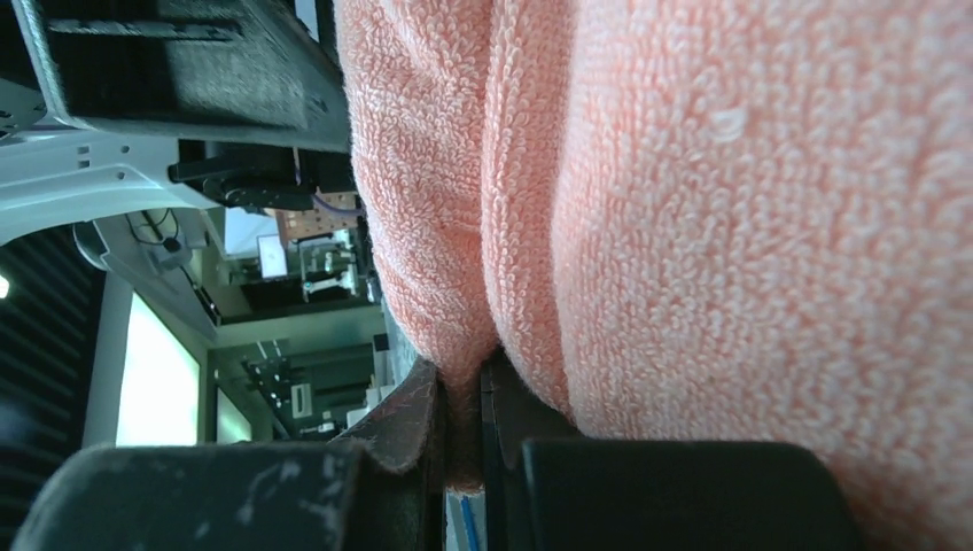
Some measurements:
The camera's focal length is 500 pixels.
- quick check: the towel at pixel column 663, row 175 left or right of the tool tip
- Right
